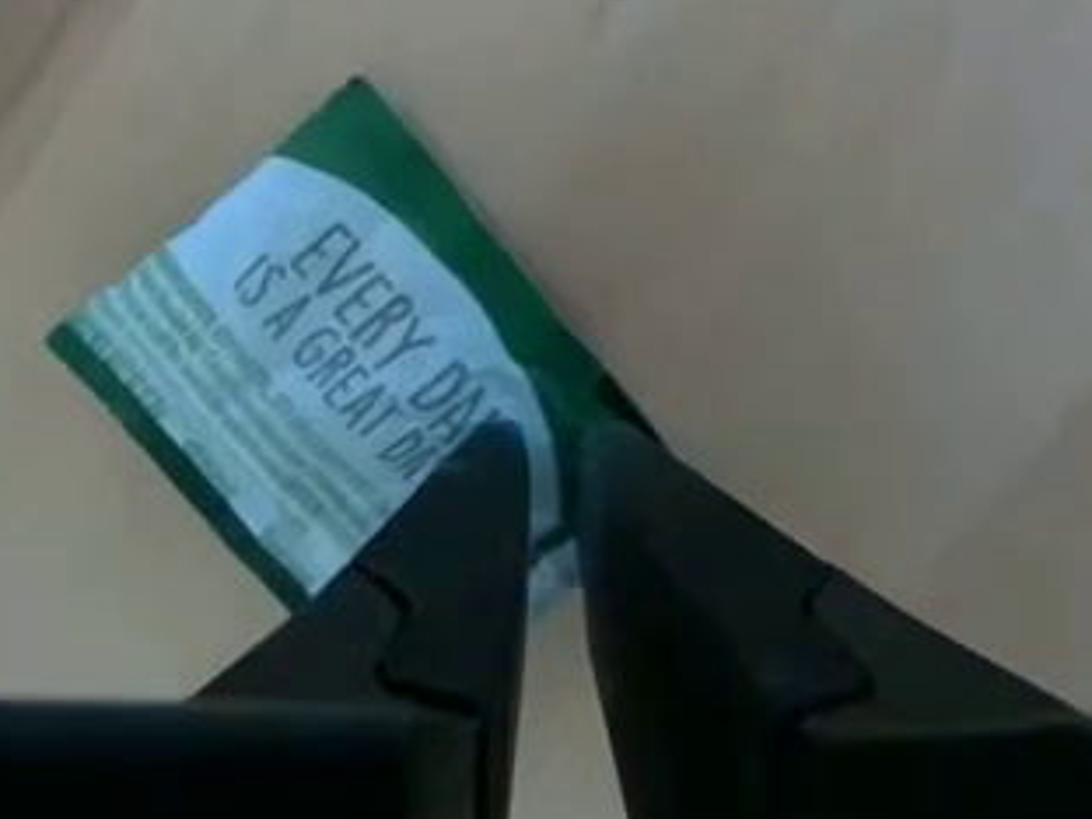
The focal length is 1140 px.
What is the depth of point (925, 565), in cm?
9.8
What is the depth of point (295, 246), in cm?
10.2
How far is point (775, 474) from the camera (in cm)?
9.9
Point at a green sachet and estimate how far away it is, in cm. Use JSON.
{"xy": [327, 330], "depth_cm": 10.2}
